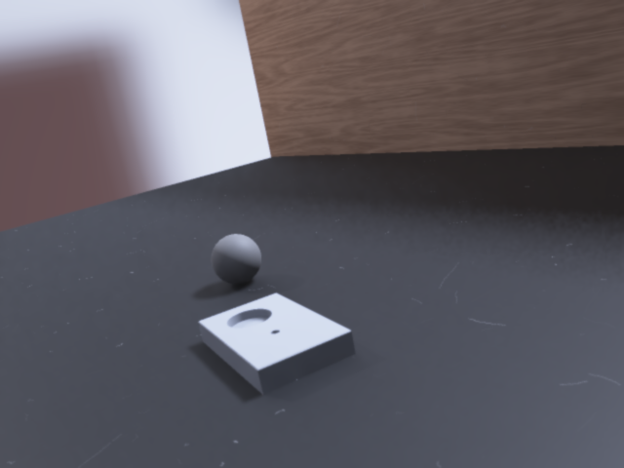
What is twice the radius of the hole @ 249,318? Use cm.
2.7 cm
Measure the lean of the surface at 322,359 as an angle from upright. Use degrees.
0 deg
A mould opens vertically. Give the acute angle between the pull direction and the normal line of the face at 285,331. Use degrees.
0 deg
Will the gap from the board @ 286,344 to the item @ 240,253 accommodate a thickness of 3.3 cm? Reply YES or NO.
YES
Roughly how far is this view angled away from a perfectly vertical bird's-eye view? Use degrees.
76 deg
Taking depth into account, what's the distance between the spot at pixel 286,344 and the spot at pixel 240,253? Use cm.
14.7 cm
